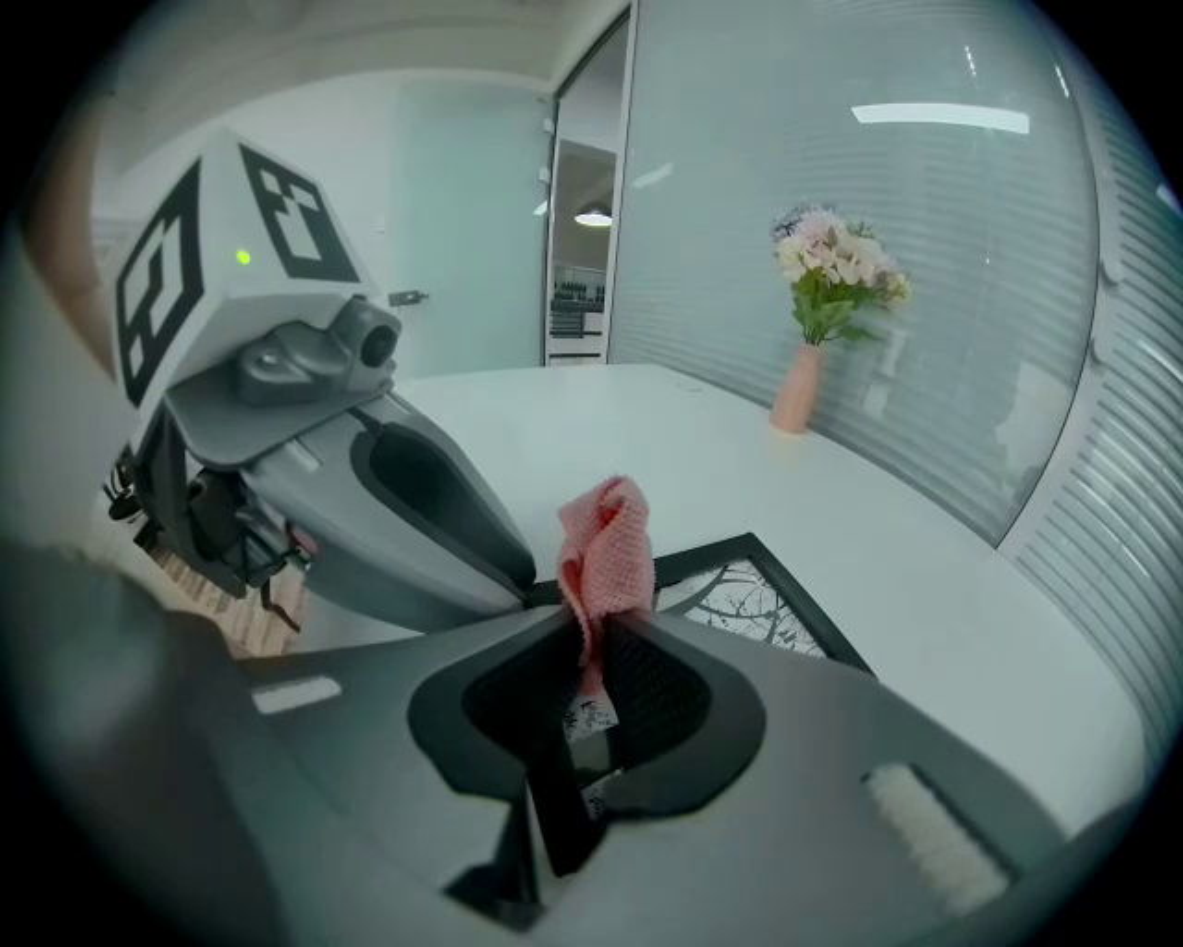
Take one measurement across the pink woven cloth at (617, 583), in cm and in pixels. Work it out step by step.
True size ≈ 3.5 cm
Opposite edges: (560, 589), (652, 580)
Apparent size = √((652 − 560)² + (589 − 580)²) = 92 px
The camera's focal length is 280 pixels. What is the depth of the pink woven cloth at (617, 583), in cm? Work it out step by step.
Depth = focal length × true size / apparent size = 280 × 3.5 / 92 = 10.7 cm
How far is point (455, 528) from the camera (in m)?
0.122
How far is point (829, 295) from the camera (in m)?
0.228
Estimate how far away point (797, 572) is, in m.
0.152
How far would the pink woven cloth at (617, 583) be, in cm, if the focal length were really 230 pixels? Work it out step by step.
Depth = focal length × true size / apparent size = 230 × 3.5 / 92 = 8.8 cm
